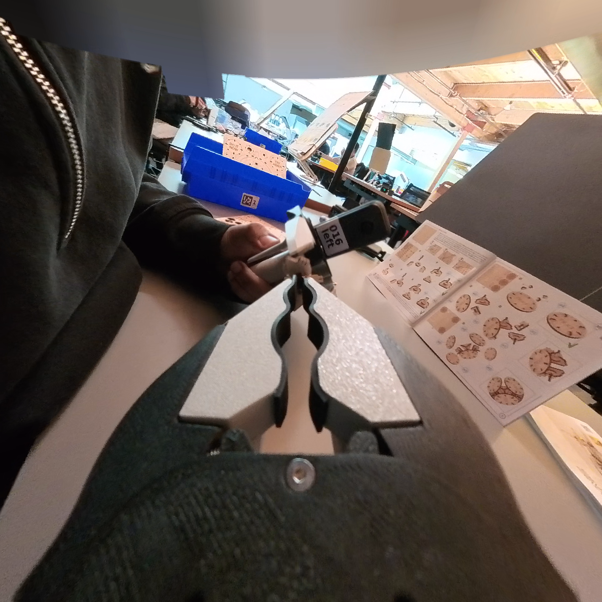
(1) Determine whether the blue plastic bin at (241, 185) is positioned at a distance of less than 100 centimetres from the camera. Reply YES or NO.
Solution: YES
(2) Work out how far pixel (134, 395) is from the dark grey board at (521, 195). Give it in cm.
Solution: 61.6 centimetres
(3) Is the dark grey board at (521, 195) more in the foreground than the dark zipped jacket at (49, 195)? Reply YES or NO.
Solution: NO
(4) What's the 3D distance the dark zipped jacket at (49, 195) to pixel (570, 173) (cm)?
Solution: 63.4 centimetres
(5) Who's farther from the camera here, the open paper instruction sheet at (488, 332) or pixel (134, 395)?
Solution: the open paper instruction sheet at (488, 332)
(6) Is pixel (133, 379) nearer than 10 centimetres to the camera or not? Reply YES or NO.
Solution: NO
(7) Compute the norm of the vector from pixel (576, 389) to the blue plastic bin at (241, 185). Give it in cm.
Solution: 233.2 centimetres
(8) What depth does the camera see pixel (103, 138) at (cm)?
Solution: 17.8 centimetres
